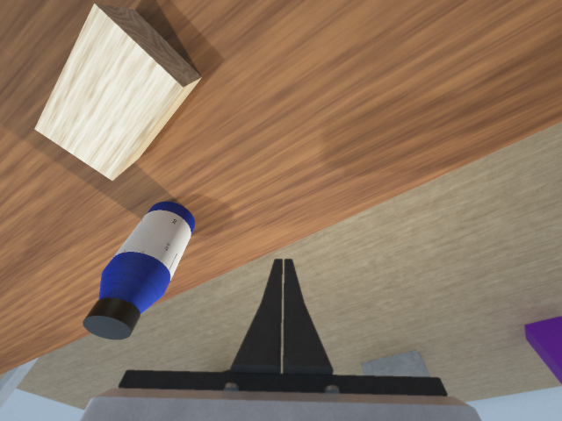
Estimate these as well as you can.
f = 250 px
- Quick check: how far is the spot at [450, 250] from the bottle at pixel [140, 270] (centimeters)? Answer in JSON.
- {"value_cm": 184.5}
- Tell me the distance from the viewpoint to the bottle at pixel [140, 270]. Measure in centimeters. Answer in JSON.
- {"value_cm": 17.9}
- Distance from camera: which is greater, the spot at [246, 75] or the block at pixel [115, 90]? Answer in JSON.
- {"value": "spot at [246, 75]"}
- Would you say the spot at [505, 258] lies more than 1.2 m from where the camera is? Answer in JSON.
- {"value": true}
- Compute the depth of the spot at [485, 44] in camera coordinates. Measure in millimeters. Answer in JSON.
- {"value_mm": 167}
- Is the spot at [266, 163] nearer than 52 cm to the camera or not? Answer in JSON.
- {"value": true}
